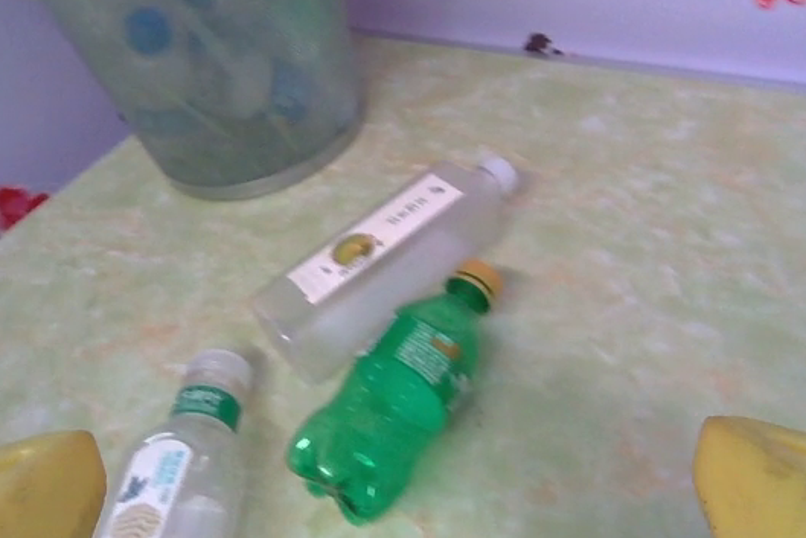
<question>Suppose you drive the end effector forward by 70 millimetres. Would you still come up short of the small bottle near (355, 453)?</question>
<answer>Yep.</answer>
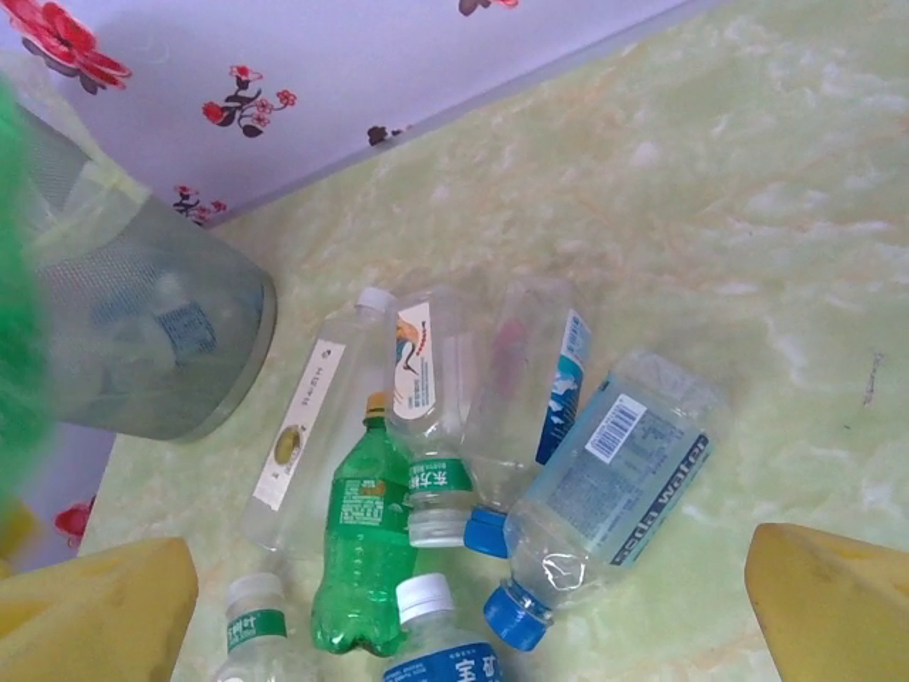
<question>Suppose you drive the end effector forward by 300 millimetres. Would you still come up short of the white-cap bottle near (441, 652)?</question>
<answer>Nope.</answer>
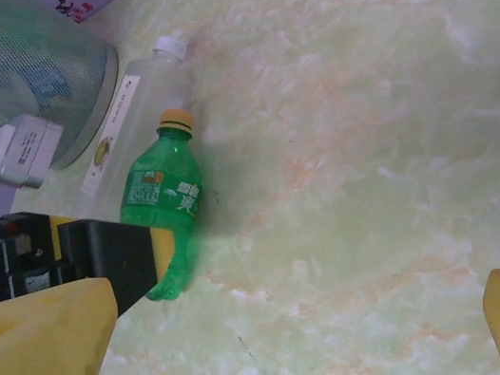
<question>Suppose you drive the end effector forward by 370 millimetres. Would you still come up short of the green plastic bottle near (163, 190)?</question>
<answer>Nope.</answer>
